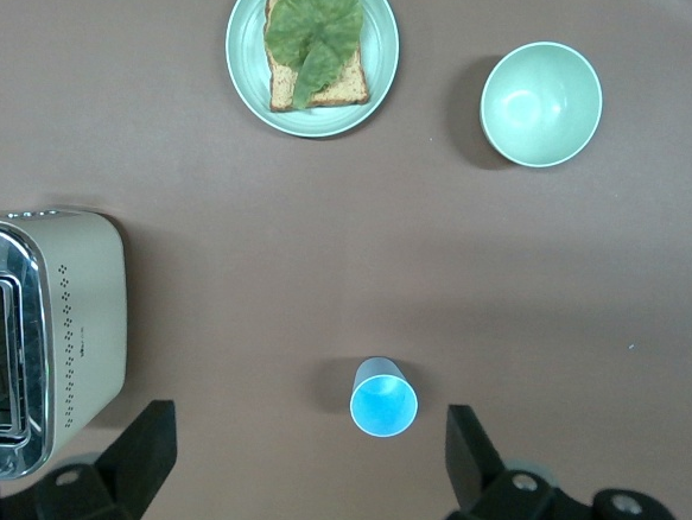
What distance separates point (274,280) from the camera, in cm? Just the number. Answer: 58.9
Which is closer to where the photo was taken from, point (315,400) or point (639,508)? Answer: point (639,508)
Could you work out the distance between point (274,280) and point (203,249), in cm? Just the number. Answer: 9.8
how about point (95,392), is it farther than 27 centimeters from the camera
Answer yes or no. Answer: yes
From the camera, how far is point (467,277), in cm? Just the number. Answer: 59.3
